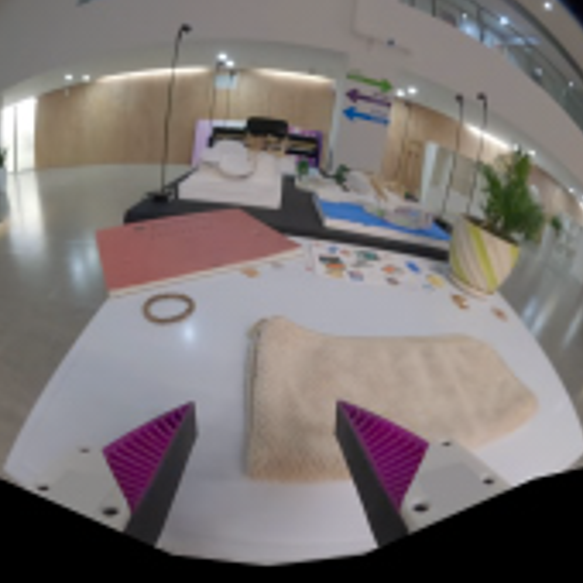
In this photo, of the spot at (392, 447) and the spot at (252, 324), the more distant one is the spot at (252, 324).
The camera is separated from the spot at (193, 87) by 440.6 centimeters.
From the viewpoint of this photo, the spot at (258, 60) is 354.3 centimeters away.
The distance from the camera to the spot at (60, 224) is 249.5 centimeters.
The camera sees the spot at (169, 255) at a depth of 49.9 centimeters.
